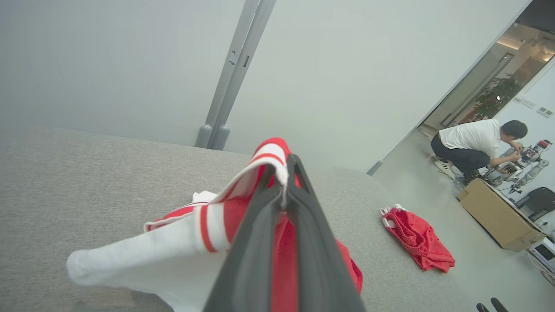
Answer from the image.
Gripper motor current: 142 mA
Under 20 centimeters from the camera, point <177, 180>? Format: JSON
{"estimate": false}
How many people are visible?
One person
So how far is the person at <472, 143> from the cardboard box at <498, 215>, in centimeters? Format: JSON
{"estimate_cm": 124}
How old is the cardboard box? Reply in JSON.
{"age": null, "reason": "can't tell from the photo"}
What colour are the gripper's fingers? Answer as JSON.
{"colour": "black"}
Depth reading at the cardboard box at <498, 215>, in centimeters? Format: JSON
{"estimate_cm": 186}
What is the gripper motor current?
142 mA
From this vantage point, how far off is the person at <472, 143>, in centimeters? Format: JSON
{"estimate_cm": 272}
